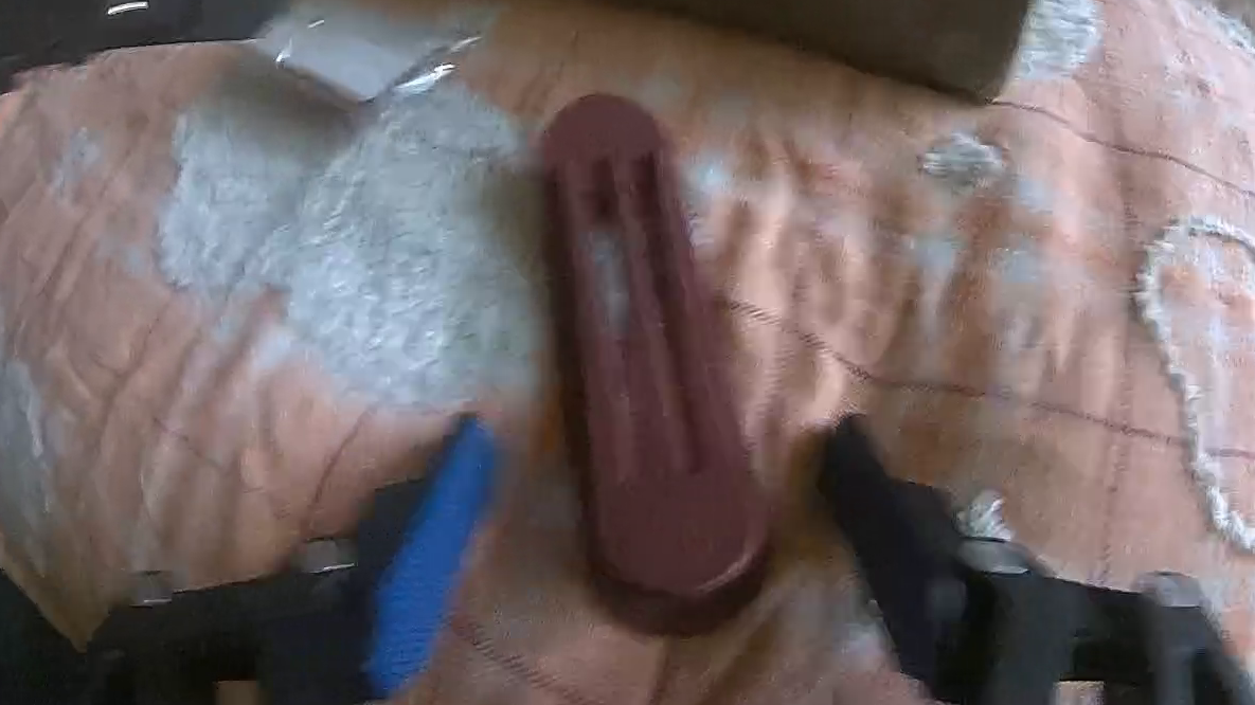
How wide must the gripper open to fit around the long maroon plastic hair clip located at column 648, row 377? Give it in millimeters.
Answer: Close to 33 mm.
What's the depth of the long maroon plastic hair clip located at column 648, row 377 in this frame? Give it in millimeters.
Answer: Somewhere near 116 mm.
